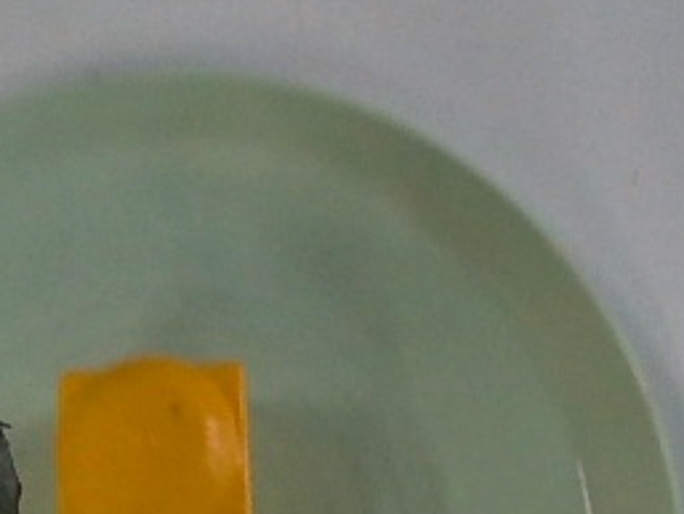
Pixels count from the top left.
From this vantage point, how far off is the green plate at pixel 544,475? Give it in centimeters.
20.2 cm

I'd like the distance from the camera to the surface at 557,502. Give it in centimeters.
20.0 cm

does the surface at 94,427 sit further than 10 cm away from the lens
Yes

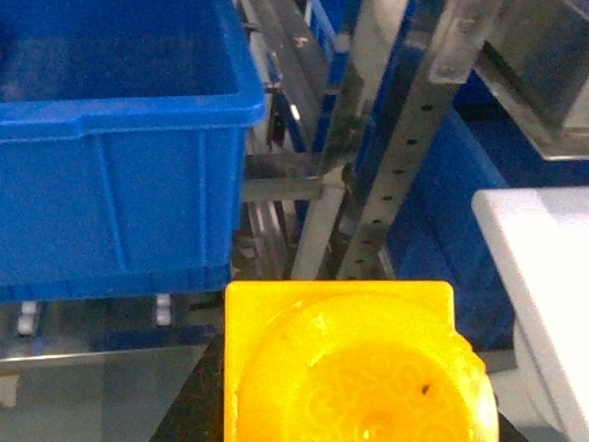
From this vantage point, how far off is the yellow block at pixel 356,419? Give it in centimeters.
6.3 cm

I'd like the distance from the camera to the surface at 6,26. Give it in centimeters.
70.4 cm

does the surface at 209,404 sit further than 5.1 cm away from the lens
Yes

